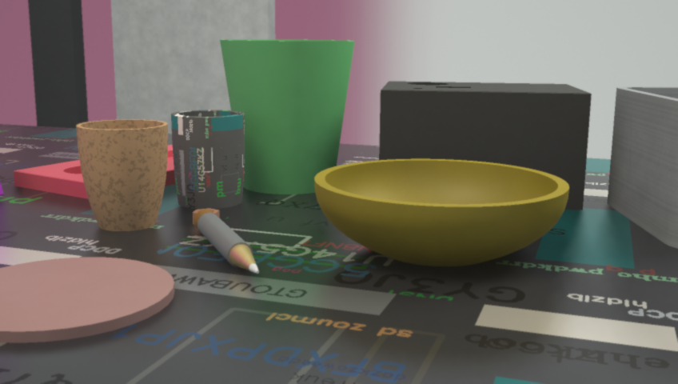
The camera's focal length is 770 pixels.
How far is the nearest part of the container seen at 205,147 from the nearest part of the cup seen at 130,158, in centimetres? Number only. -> 2
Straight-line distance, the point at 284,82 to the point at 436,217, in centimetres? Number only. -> 19
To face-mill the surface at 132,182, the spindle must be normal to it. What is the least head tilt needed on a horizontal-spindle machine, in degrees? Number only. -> 8
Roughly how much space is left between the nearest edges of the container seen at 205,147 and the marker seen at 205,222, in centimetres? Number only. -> 5
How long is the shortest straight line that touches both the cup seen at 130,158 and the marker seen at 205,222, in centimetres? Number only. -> 2
